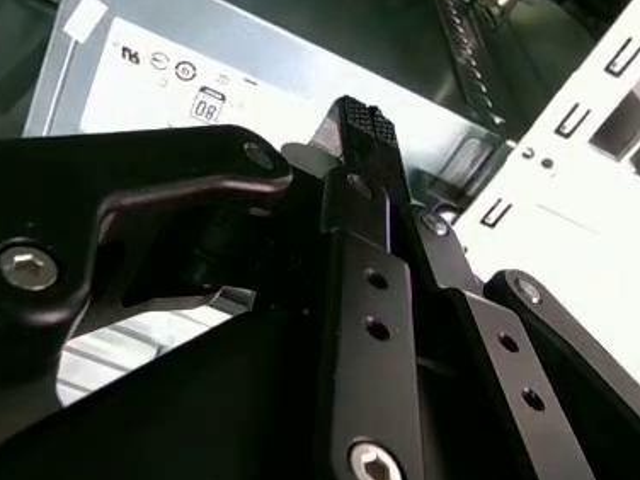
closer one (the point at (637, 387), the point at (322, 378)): The point at (322, 378).
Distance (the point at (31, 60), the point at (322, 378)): 27 cm.
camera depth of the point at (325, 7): 23 cm.
